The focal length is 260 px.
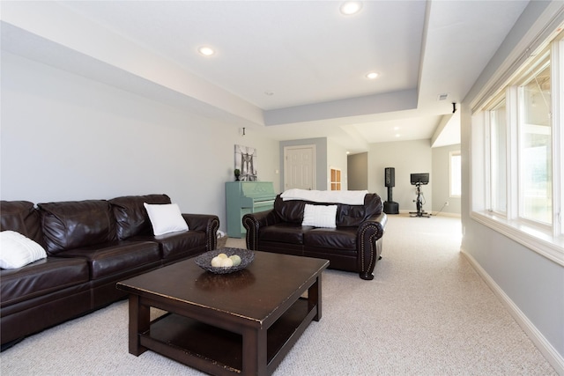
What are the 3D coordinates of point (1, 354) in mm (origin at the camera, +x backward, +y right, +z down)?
(-1574, -1682, 998)

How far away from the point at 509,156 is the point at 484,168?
0.96m

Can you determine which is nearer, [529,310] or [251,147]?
[529,310]

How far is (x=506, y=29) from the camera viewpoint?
79.7 inches

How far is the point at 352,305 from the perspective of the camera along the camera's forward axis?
2184 millimetres

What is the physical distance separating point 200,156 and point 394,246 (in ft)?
11.7

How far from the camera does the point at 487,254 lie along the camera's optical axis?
2.70 m

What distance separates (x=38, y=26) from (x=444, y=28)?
3185 mm

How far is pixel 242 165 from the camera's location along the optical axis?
5582 mm

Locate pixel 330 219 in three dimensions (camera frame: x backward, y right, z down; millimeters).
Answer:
(-3367, 627, 407)

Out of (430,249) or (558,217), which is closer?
(558,217)

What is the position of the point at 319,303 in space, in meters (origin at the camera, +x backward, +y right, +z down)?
(-1.92, 0.27, 0.85)

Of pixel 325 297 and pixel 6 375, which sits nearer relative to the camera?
pixel 6 375

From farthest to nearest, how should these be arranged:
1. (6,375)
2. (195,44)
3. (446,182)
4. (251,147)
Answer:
(446,182)
(251,147)
(195,44)
(6,375)

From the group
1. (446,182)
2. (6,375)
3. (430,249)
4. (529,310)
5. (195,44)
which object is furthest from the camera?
(446,182)

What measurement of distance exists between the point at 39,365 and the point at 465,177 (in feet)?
15.0

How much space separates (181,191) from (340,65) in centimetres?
298

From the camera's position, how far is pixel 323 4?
218 centimetres

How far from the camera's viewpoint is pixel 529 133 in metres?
2.15

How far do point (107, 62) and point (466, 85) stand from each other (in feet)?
13.1

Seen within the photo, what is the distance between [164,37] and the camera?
267 centimetres

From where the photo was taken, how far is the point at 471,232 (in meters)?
3.40

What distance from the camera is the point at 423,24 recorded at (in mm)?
2412
